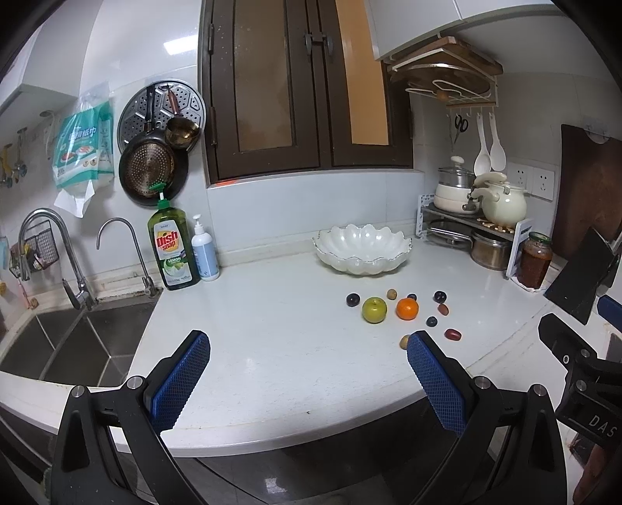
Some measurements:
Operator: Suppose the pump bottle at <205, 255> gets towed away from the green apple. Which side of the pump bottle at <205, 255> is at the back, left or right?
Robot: right
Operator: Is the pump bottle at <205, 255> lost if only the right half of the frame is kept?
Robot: yes
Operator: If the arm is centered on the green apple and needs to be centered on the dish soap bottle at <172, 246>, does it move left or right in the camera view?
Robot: left
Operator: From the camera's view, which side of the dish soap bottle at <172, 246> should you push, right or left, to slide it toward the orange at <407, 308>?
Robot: left
